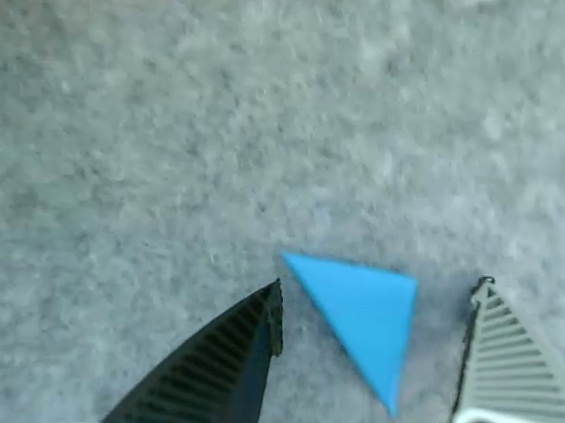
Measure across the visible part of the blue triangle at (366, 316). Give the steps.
True size ≈ 2.3 cm
Endpoints: (338, 336), (416, 283)
Size in the image = √((416 − 338)² + (336 − 283)²) = 94 px
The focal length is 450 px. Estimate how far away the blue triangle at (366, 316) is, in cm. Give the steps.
Depth = focal length × true size / size in the image = 450 × 2.3 / 94 = 11.0 cm
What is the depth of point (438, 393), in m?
0.119
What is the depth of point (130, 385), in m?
0.124
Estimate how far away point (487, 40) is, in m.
0.122
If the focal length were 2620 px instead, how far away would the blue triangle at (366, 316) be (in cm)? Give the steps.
Depth = focal length × true size / size in the image = 2620 × 2.3 / 94 = 64.1 cm
